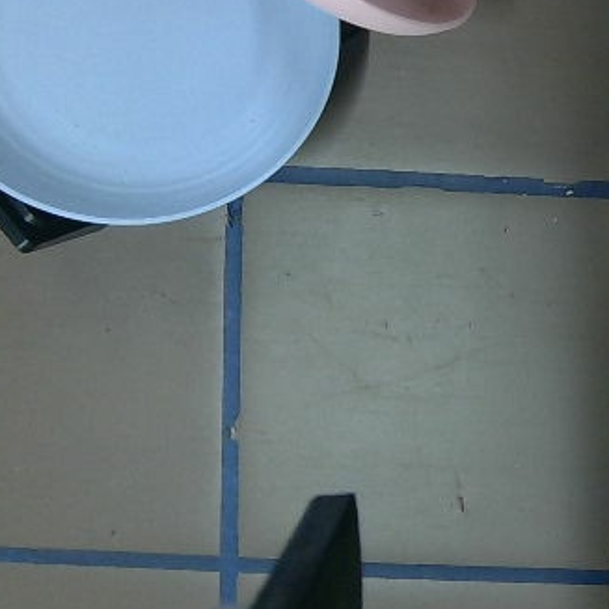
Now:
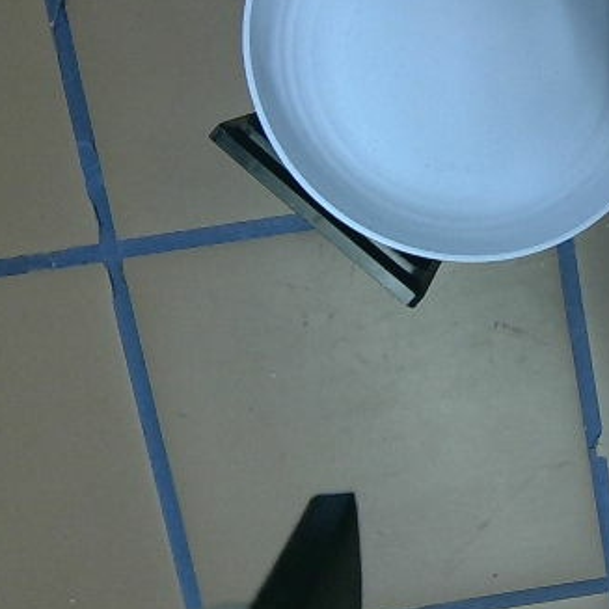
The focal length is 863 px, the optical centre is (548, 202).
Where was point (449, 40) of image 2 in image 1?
[142, 14]
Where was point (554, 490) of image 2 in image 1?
[182, 462]
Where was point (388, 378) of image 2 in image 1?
[41, 322]
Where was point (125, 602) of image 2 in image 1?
out of view
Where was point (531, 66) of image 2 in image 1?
[217, 54]
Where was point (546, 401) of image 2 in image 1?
[189, 375]
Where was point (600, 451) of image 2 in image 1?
[234, 433]
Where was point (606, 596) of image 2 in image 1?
[217, 575]
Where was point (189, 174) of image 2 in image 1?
out of view
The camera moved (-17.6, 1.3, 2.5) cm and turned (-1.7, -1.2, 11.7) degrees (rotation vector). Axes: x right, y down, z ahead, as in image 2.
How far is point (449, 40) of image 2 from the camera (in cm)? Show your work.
Match in image 1: (142, 14)
Lens distortion: small
With the camera's turn undone = (142, 14) rotated by (1.7, 1.2, -11.7) degrees = (130, 74)
Shift in x = 130 − 449 = -319 px
Pixels from centre = 130 − 548 = -418 px
Depth = (focal length × move right − pixels from centre × move ahead) ÷ shift = (863 × (-17.6) − (-418) × 2.5) ÷ (-319) = (-15188.8 − (-1045)) ÷ (-319) = -14143.8 ÷ (-319) = 44.3 cm
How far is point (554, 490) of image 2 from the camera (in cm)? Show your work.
Match in image 1: (182, 462)
Lens distortion: small
With the camera's turn undone = (182, 462) rotated by (1.7, 1.2, -11.7) degrees = (263, 498)
Shift in x = 263 − 554 = -291 px
Pixels from centre = 263 − 548 = -285 px
Depth = (focal length × move right − pixels from centre × move ahead) ÷ shift = (863 × (-17.6) − (-285) × 2.5) ÷ (-291) = (-15188.8 − (-712.5)) ÷ (-291) = -14476.3 ÷ (-291) = 49.7 cm
